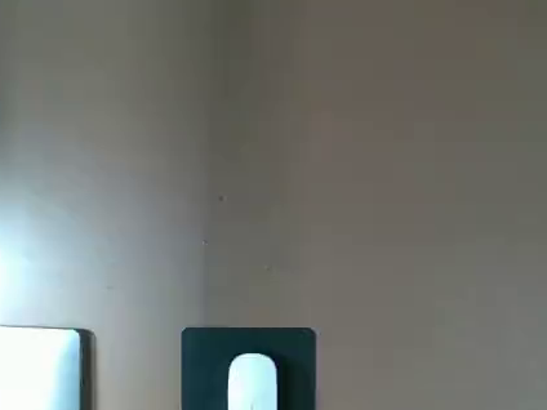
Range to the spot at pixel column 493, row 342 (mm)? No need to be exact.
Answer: Around 579 mm
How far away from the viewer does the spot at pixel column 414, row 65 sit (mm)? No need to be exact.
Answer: Around 598 mm
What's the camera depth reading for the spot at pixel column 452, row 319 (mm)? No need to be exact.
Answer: Around 584 mm
